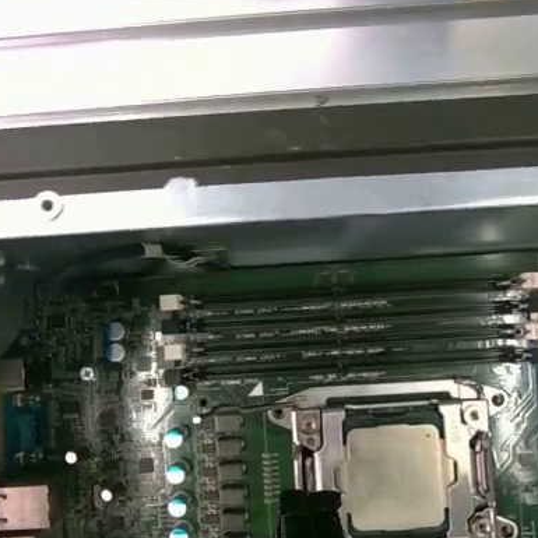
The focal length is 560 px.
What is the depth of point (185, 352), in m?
0.224
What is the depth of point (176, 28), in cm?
27.0
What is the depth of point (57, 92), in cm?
27.0
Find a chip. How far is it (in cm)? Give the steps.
Location: (394, 477)
Opposite edges: (341, 478), (447, 476)
Apparent span = sqrt((447 - 341)^2 + (478 - 476)^2) = 106 px
Actual span: about 4.4 cm
Depth = focal length * actual span / apparent span = 560 * 4.4 / 106 = 23.2 cm
